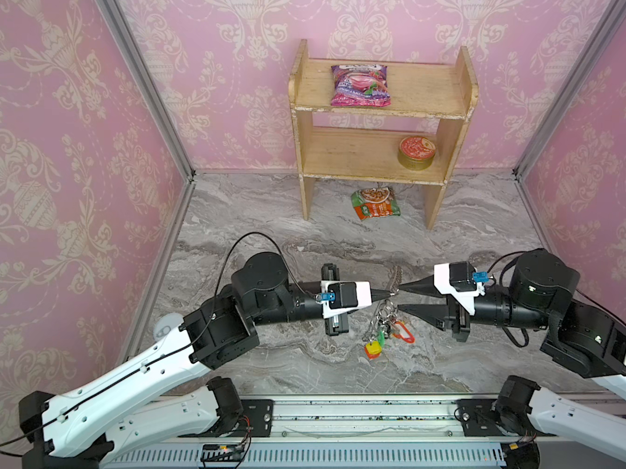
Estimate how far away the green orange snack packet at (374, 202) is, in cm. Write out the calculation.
Physical size ≈ 13.9 cm
Edge pixels: (352, 205), (395, 200)
Size in pixels = √((395 - 352)² + (205 - 200)²) = 43 px
Focal length ≈ 350 px
Distance = focal length · physical size / size in pixels = 350 · 13.9 / 43 = 113.1 cm
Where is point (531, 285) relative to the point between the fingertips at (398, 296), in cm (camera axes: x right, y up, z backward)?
14.2, 4.6, 11.9
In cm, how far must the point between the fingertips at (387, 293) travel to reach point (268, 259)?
20.1
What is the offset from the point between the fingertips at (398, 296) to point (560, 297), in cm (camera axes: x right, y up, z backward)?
17.5, 3.2, 12.3
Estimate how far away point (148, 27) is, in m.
0.894
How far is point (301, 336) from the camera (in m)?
0.865
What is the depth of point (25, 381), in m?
0.622
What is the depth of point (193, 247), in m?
1.035
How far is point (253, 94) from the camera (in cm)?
104.1
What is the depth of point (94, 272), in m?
0.793
